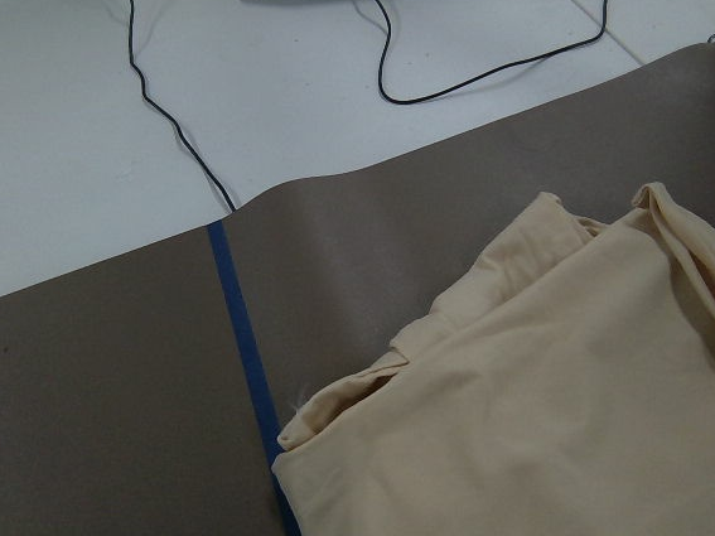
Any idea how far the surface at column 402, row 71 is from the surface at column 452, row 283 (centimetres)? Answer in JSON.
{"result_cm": 34.1}

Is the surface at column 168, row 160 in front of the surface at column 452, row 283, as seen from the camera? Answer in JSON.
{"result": false}

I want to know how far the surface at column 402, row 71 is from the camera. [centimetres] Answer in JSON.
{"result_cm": 59.4}

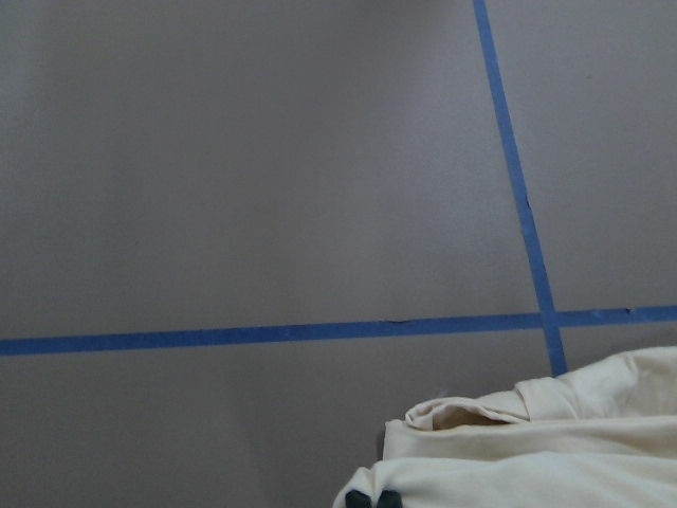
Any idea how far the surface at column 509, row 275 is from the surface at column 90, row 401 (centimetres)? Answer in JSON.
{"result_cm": 27.4}

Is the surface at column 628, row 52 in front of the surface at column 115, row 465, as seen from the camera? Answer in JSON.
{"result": false}

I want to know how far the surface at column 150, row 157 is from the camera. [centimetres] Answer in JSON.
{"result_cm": 35.3}

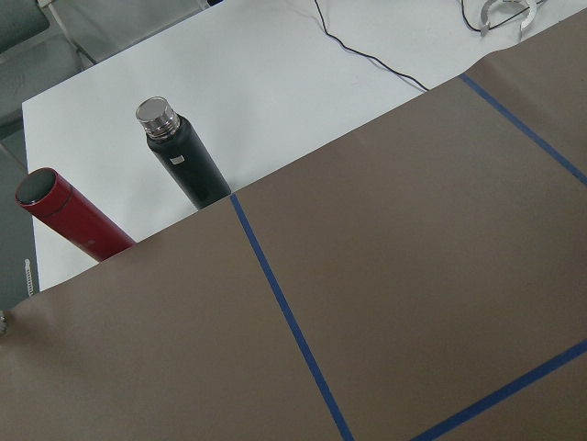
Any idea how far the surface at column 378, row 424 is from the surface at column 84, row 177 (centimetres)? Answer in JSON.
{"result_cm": 75.4}

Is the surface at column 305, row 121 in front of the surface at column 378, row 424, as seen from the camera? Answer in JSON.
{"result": false}

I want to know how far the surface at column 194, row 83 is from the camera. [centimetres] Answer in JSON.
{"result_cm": 96.7}

